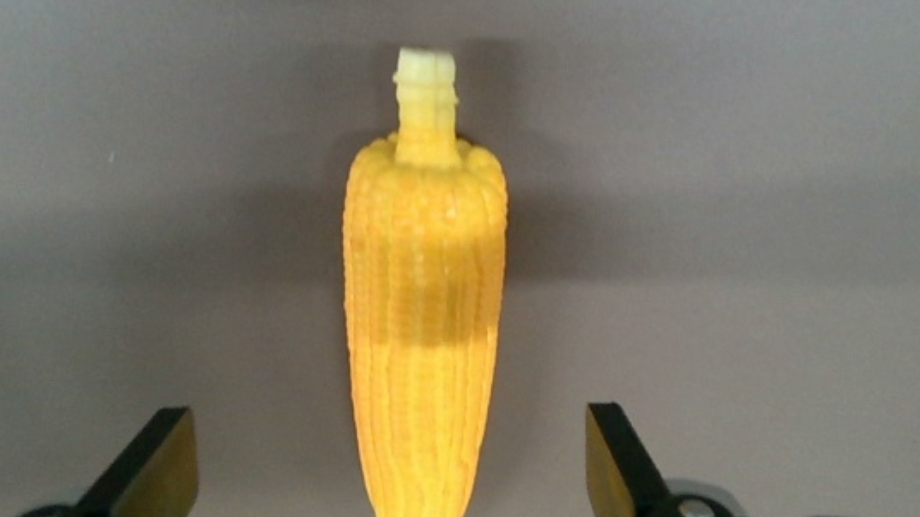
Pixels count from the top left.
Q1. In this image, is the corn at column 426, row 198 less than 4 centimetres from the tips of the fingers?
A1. Nope.

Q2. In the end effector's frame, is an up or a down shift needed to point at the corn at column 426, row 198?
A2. Up.

